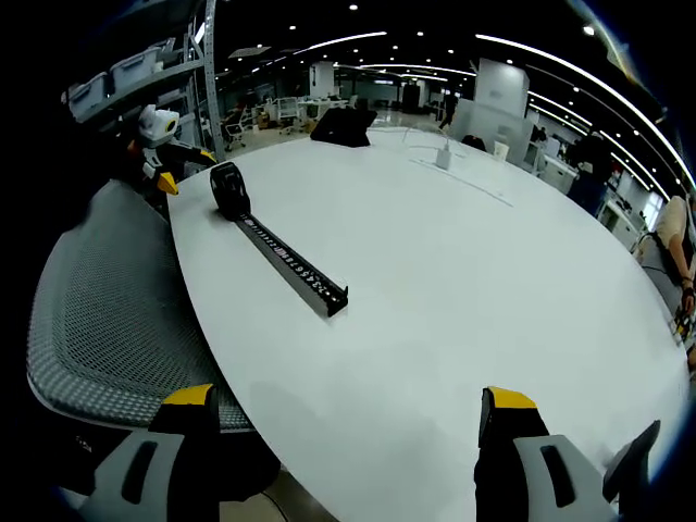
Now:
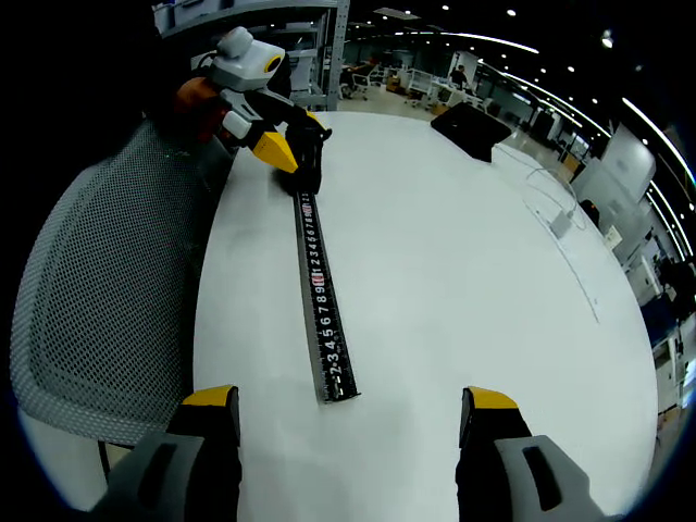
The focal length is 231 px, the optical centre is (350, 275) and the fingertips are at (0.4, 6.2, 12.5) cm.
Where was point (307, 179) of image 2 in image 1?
[240, 204]
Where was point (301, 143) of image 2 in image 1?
[225, 175]
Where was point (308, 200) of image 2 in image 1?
[247, 217]
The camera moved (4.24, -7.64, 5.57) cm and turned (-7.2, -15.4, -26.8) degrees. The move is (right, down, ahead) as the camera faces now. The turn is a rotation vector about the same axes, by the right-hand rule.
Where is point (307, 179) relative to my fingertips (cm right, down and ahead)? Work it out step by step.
Match in image 1: (240, 204)
Lens distortion: too large to triangulate
Depth ≈ 26.4 cm
Right of the camera ≈ -5.3 cm
Down from the camera ≈ -11.8 cm
Offset = (right, down, depth) − fingertips = (-5.3, -11.8, 26.4) − (0.4, 6.2, 12.5) = (-5.7, -18.0, 13.9) cm
Would closing now pinch that exact spot? no
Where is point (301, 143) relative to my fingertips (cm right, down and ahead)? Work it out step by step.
Match in image 1: (225, 175)
Lens distortion: too large to triangulate
Depth ≈ 24.2 cm
Right of the camera ≈ -5.9 cm
Down from the camera ≈ -16.0 cm
Offset = (right, down, depth) − fingertips = (-5.9, -16.0, 24.2) − (0.4, 6.2, 12.5) = (-6.3, -22.2, 11.7) cm
Would closing now pinch that exact spot? no
